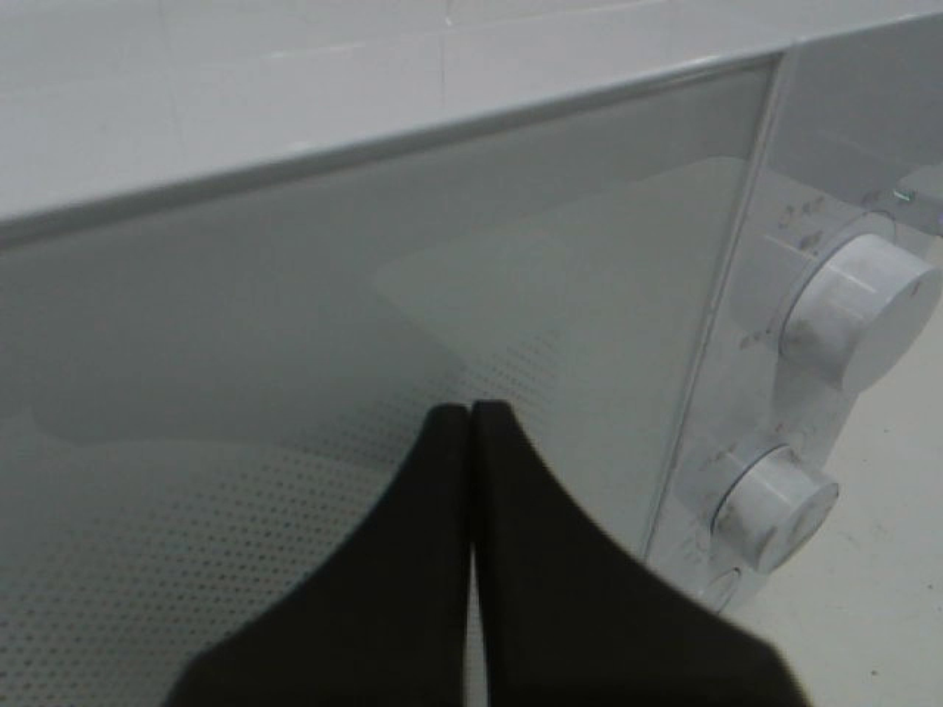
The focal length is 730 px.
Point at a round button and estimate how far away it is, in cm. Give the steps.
Location: (774, 508)
Opposite edges: (735, 550), (809, 470)
Span in pixels = √((809 − 735)² + (550 − 470)²) = 109 px
Actual span ≈ 3.5 cm
Distance from the camera = focal length × actual span / span in pixels = 730 × 3.5 / 109 = 23.4 cm
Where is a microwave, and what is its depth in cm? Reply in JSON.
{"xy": [643, 224], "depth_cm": 13.8}
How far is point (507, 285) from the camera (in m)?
0.124
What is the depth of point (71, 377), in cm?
8.8
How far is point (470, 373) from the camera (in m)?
0.129
